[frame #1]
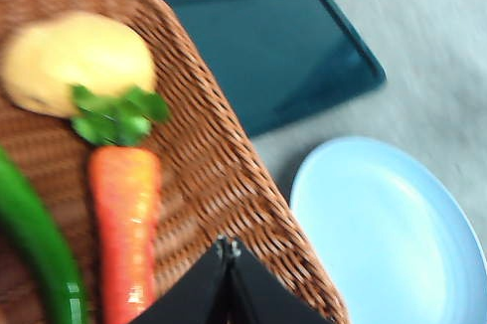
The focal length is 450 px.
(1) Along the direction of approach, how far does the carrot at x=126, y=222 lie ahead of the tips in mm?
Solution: 116
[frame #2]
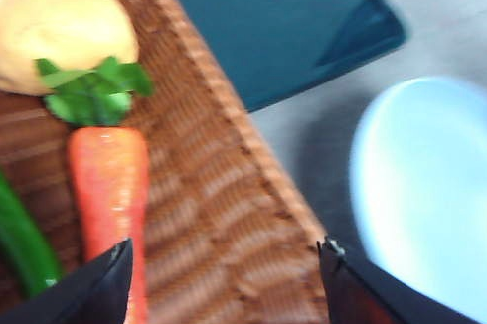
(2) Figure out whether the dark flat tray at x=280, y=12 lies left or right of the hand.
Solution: right
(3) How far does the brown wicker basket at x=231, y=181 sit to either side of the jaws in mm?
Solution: right 2
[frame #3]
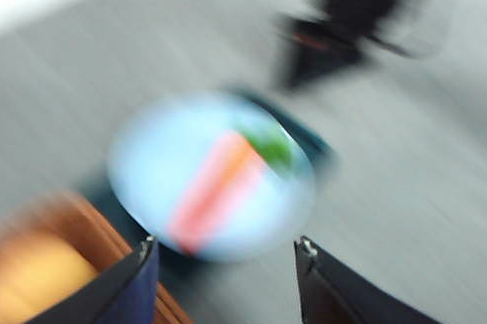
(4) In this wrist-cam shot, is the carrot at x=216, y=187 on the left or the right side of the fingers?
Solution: left
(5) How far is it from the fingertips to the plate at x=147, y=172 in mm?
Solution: 389
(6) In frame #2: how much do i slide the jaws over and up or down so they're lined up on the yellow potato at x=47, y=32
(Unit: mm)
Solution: left 95, up 52
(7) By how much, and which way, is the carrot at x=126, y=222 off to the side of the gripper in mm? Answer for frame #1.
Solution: left 58
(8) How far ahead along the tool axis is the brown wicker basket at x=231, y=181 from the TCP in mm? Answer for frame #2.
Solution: 135
